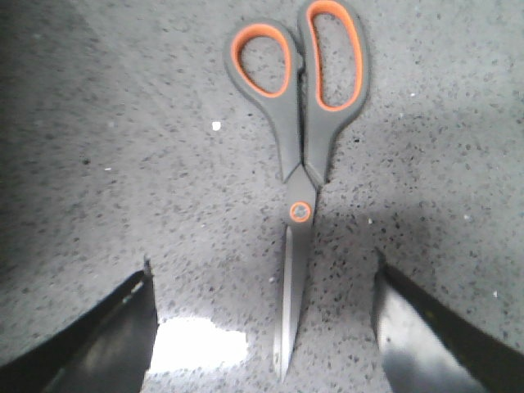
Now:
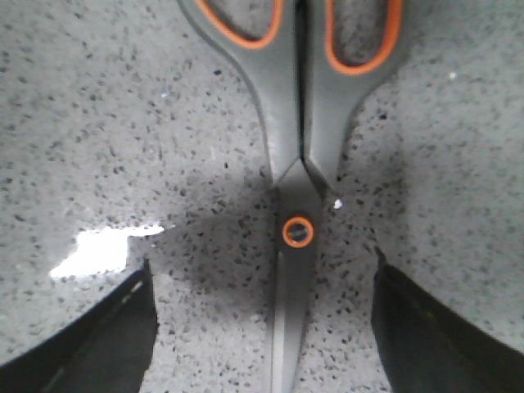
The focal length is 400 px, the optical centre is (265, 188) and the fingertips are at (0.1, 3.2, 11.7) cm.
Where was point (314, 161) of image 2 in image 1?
[310, 165]
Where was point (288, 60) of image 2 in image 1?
[293, 104]
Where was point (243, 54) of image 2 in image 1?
[265, 100]
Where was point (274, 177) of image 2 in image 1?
[284, 175]
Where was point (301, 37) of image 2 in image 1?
[302, 93]
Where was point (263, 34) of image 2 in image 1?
[278, 90]
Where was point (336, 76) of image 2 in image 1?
[323, 112]
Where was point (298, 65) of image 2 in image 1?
[300, 108]
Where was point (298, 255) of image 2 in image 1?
[300, 230]
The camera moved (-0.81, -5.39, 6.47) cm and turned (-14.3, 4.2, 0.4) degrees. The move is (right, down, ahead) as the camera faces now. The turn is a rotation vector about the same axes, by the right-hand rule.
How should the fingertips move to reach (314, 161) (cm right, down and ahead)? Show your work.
In image 1: (310, 165)
Lens distortion: small
With the camera's turn undone = (310, 165) rotated by (14.3, -4.2, -0.4) degrees = (281, 61)
Shift in y = 61 - 161 = -100 px
Pixels from centre = 61 - 188 = -127 px
Depth = (focal length * move down - pixels from centre * move ahead) / shift = (400 * (-5.39) - (-127) * 6.47) / (-100) = (-2156 - (-821.69)) / (-100) = -1334.31 / (-100) = 13.3 cm
Right of the camera = (x - centre x) * depth / focal length = (314 - 265) * 13.3 / 400 = 1.6 cm
Down from the camera = (y - centre y) * depth / focal length = (161 - 188) * 13.3 / 400 = -0.9 cm
Offset = (right, down, depth) - fingertips = (1.6, -0.9, 13.3) - (0.1, 3.2, 11.7) = (1.5, -4.1, 1.6) cm
Between the fingers? no
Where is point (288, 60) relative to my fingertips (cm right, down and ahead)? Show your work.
In image 1: (293, 104)
Lens distortion: small
With the camera's turn undone = (293, 104) rotated by (14.3, -4.2, -0.4) degrees = (264, -8)
Shift in y = -8 - 60 = -68 px
Pixels from centre = -8 - 188 = -196 px
Depth = (focal length * move down - pixels from centre * move ahead) / shift = (400 * (-5.39) - (-196) * 6.47) / (-68) = (-2156 - (-1268.12)) / (-68) = -887.88 / (-68) = 13.1 cm
Right of the camera = (x - centre x) * depth / focal length = (288 - 265) * 13.1 / 400 = 0.8 cm
Down from the camera = (y - centre y) * depth / focal length = (60 - 188) * 13.1 / 400 = -4.2 cm
Offset = (right, down, depth) - fingertips = (0.8, -4.2, 13.1) - (0.1, 3.2, 11.7) = (0.7, -7.4, 1.4) cm
Between the fingers? no
